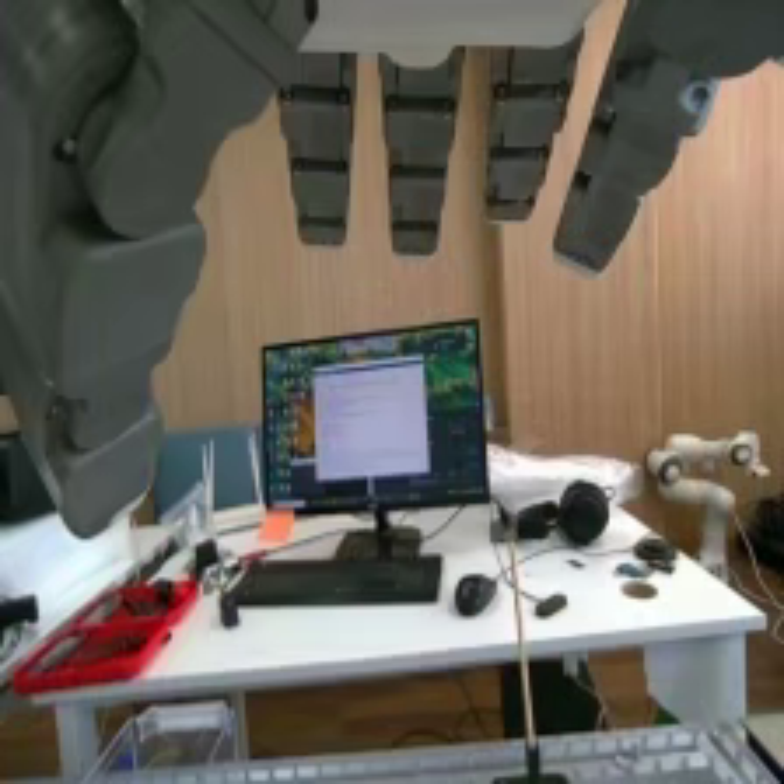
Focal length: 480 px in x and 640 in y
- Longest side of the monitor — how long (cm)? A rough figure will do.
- About 51 cm.
